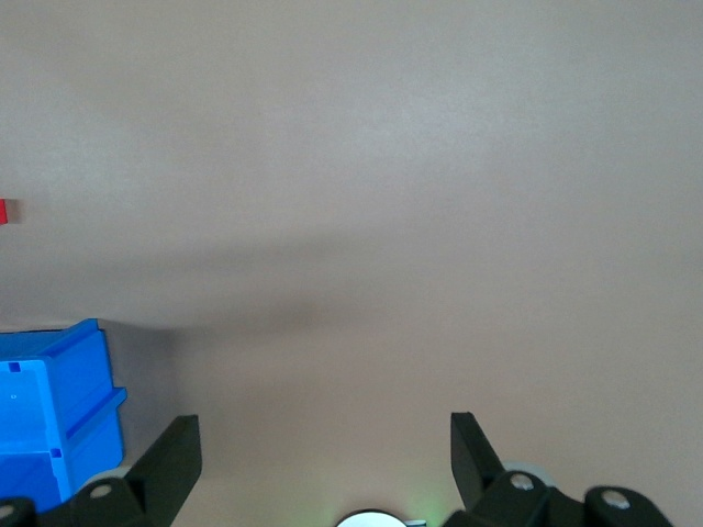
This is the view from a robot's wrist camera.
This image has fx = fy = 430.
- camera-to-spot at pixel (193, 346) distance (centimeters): 65.3
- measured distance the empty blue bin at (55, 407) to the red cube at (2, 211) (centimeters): 30.1
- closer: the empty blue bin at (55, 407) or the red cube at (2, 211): empty blue bin
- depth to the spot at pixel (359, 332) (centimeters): 64.2
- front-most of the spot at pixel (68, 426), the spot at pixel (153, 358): spot at pixel (68, 426)
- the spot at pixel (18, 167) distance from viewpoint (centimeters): 60.3
